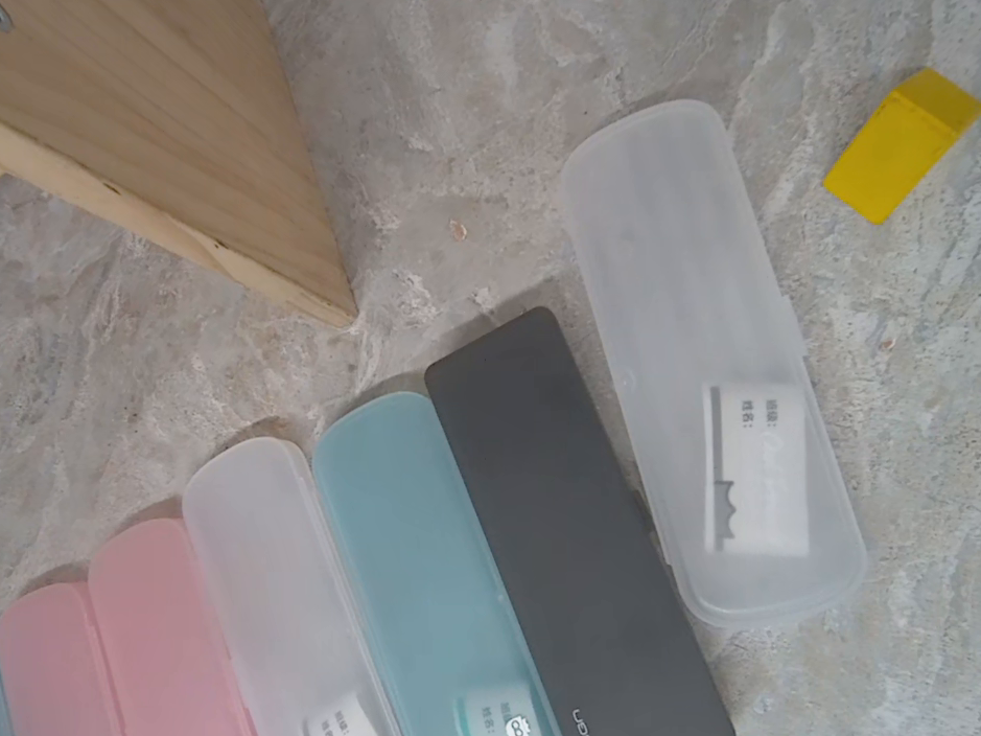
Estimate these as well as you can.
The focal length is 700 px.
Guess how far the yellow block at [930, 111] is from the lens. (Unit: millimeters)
Its depth is about 274 mm.
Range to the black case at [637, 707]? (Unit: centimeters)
That's 30.5 cm.
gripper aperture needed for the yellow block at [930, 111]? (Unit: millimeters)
Roughly 30 mm.
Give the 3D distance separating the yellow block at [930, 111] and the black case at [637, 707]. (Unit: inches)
They're about 10.0 in apart.
